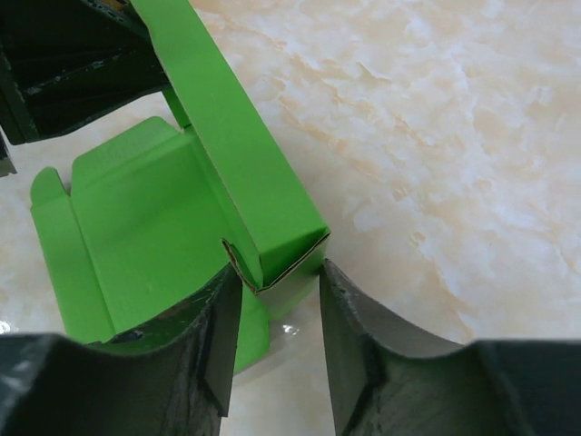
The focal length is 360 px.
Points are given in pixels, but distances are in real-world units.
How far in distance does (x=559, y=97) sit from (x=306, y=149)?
163 millimetres

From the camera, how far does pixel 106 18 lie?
133 mm

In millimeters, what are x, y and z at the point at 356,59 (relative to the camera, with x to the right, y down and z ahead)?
(45, -111, 244)

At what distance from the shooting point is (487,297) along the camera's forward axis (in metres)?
0.186

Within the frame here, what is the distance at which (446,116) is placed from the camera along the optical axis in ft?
0.734

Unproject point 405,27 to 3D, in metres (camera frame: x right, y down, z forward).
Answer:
(0.081, -0.137, 0.250)

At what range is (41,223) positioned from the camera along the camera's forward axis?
21.7cm

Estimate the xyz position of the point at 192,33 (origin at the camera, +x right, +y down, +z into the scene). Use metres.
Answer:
(-0.037, -0.071, 0.134)

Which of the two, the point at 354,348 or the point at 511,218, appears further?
the point at 511,218

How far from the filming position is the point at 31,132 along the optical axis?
0.447ft

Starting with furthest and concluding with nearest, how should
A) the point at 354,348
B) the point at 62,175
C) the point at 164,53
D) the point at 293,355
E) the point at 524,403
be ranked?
the point at 62,175 > the point at 293,355 > the point at 164,53 > the point at 354,348 > the point at 524,403

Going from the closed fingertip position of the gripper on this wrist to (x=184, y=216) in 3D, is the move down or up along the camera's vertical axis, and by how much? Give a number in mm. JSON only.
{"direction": "up", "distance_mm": 23}

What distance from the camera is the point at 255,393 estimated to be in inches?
7.09

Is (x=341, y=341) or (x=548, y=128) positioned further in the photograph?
(x=548, y=128)

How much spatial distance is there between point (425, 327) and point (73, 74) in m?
0.197

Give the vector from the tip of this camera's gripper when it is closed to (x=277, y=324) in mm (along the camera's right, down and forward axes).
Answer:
(-3, 35, 41)

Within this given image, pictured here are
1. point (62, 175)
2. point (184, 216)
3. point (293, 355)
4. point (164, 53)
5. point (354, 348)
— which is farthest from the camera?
point (62, 175)

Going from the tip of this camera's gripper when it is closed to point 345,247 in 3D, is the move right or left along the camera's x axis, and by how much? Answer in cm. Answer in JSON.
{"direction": "right", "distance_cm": 3.5}

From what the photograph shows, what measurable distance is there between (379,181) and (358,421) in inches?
6.23

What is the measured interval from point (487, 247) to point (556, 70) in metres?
0.134

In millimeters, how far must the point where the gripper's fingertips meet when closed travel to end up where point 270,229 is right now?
46

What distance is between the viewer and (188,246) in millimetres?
204

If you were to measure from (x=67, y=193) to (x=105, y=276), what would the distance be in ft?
0.221

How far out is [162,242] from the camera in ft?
0.674

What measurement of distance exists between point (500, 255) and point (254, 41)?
21.5 centimetres

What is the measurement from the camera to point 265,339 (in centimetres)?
18.4

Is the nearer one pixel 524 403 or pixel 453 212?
pixel 524 403
